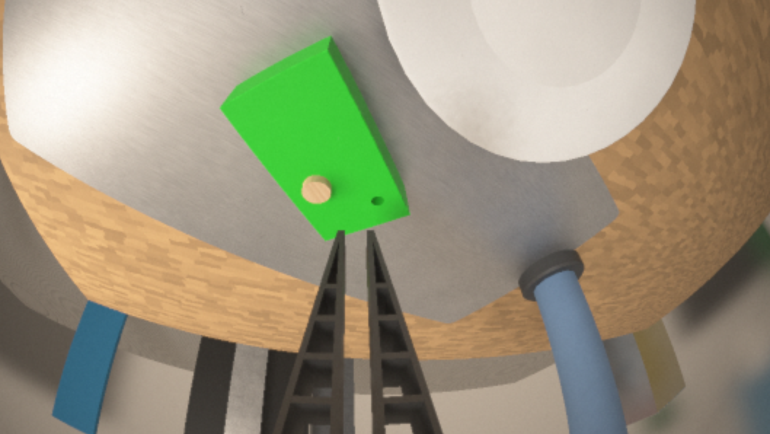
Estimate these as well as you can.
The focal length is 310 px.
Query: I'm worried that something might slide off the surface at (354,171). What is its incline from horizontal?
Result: 0°
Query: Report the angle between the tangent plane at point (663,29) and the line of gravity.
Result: 69°
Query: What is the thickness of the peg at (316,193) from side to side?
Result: 1.7cm
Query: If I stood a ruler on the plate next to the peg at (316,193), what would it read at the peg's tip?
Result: 0.6cm
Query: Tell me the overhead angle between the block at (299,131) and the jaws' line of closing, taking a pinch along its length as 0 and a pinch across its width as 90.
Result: 66°
